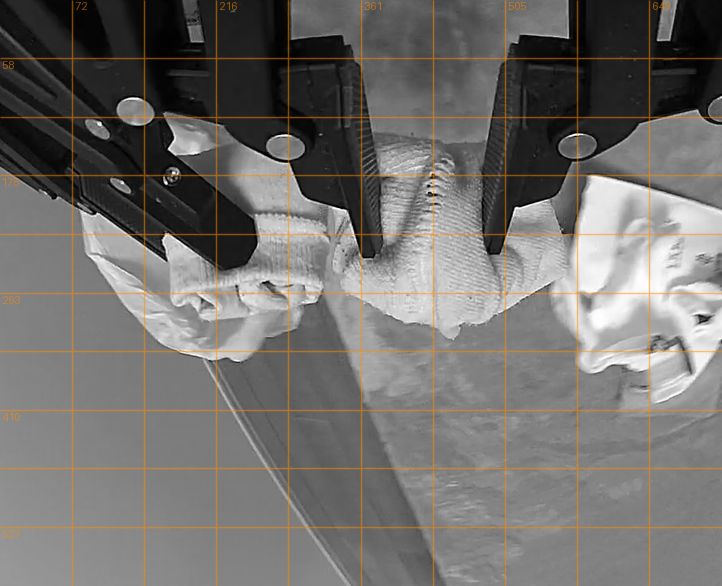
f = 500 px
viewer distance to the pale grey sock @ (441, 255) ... 0.11 meters.
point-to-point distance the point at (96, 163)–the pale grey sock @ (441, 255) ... 0.09 meters.
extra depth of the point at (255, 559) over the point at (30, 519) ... 0.53 meters.
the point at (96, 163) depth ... 0.11 meters.
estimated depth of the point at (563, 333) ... 0.34 meters.
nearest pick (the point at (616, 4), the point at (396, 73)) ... The point at (616, 4).
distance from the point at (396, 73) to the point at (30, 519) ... 1.07 meters.
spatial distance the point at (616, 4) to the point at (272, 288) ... 0.13 meters.
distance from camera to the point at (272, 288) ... 0.16 meters.
